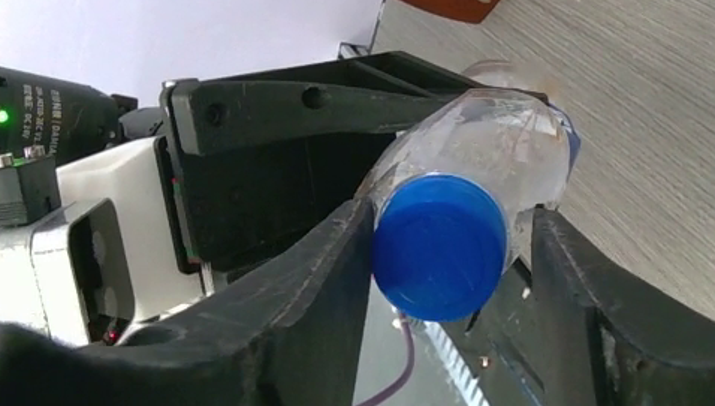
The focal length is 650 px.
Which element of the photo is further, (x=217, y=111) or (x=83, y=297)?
(x=217, y=111)

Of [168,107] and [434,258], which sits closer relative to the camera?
[434,258]

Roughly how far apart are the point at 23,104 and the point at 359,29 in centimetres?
54.5

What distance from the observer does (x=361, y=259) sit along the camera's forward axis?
0.13 m

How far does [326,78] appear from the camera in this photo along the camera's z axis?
0.808ft

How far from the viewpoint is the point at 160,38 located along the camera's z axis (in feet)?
2.35

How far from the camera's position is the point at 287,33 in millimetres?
748

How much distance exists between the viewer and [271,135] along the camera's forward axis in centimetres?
22.0

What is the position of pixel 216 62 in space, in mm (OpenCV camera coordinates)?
(-156, -160, 751)

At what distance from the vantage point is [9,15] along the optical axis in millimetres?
667

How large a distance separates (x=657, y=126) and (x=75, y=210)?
290 mm

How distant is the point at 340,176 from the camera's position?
0.26m

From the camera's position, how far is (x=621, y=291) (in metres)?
0.09

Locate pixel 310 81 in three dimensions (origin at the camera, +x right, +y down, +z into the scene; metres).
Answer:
(-0.017, -0.045, 0.241)

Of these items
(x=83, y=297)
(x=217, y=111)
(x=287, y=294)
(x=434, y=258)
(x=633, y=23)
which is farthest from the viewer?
(x=633, y=23)

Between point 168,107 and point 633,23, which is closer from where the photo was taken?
point 168,107

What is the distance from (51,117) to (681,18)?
1.005 feet

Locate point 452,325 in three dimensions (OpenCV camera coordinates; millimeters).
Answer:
(80, 101, 539)

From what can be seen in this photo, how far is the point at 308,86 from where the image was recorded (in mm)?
221

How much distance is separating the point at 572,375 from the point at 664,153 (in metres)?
0.30

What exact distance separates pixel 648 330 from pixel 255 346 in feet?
0.14

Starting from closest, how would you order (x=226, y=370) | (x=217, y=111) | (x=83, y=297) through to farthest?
1. (x=226, y=370)
2. (x=83, y=297)
3. (x=217, y=111)
